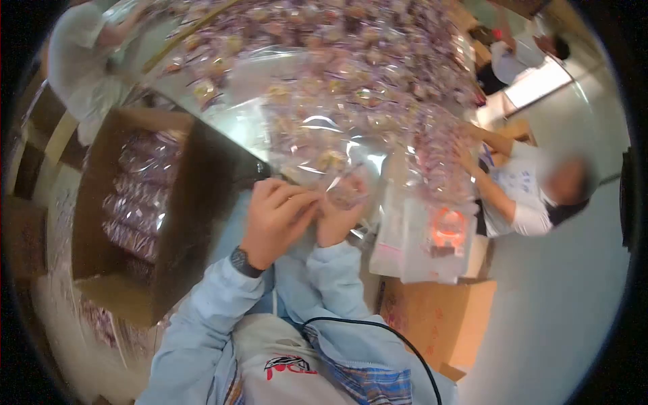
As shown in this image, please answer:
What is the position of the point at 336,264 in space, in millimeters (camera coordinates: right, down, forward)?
(27, 105, 328)

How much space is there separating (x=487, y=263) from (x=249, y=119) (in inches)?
95.02

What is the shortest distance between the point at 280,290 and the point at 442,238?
20.17 inches

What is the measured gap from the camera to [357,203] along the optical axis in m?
0.36

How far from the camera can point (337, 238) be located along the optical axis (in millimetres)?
370

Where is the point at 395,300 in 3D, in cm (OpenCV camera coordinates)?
(41.8, 54.7, 99.4)

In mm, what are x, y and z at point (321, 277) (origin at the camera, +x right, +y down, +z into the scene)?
(2, 135, 348)

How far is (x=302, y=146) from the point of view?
0.49 metres

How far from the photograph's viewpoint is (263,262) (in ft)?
0.93

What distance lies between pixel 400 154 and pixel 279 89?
15.45 inches

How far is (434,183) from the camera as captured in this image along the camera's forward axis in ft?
1.81

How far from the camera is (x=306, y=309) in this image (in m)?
0.38

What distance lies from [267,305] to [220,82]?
57.1cm

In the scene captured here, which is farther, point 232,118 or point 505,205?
point 505,205

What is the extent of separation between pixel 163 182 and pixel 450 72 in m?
1.40

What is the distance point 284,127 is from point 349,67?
285 mm

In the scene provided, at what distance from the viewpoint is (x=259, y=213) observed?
271mm

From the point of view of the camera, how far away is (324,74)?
0.52 m

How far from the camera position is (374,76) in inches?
21.63
